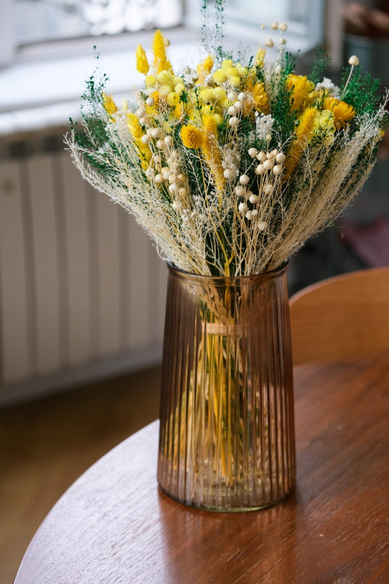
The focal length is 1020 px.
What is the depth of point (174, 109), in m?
0.86
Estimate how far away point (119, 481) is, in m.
0.99
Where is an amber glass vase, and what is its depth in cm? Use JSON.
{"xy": [226, 391], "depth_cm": 90.6}
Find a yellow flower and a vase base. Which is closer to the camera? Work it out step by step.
Yellow flower: at (213, 152), depth ≈ 83.6 cm
Vase base: at (223, 508), depth ≈ 93.9 cm
Depths: 83.6 < 93.9
Closer: yellow flower
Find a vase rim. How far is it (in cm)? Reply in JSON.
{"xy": [229, 278], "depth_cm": 87.9}
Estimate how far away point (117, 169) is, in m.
0.88
